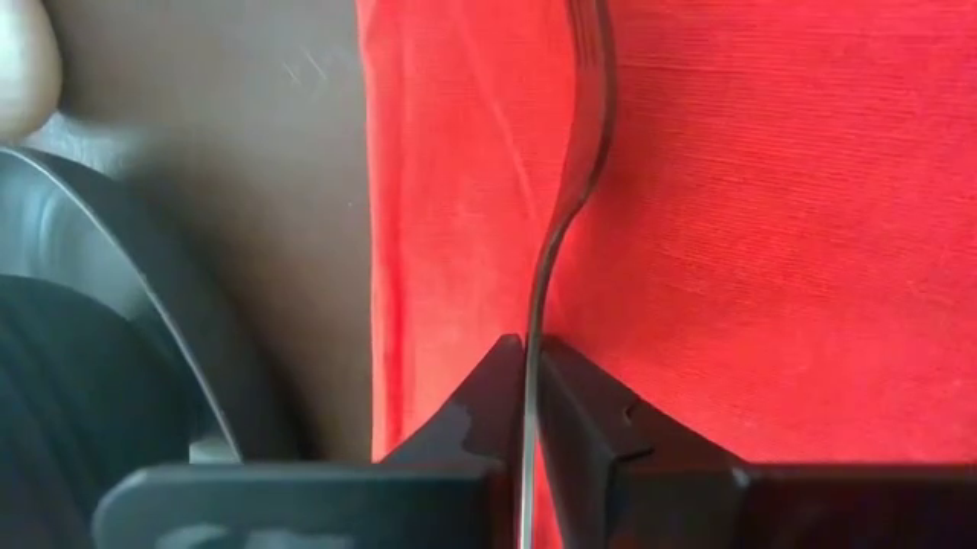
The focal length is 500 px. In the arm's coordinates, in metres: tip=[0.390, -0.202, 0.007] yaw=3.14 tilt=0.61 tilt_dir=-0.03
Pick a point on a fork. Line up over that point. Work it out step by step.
Fork: pixel (573, 153)
Going straight down, the gripper lands at: (555, 344)
Gap right in the image ~ 0.002 m
Gap up in the image ~ 0.044 m
Image right, in the arm's axes = (cos(yaw), sin(yaw)) = (cos(3.14), sin(3.14)) = (-1.000, 0.002)
Image up, in the arm's axes = (-sin(yaw), cos(yaw)) = (-0.002, -1.000)
Move = gap right * image right + gap up * image up = 0.002 * (-1.000, 0.002) + 0.044 * (-0.002, -1.000) = (-0.002, -0.044) m
Goal = tip + move = (0.390, -0.202) + (-0.002, -0.044) = (0.388, -0.246) m
Length of the move = sqrt((-0.002)**2 + (-0.044)**2) = 0.044 m
Lined up before the move (within 0.02 m)? 0.044 >= 0.02, so no
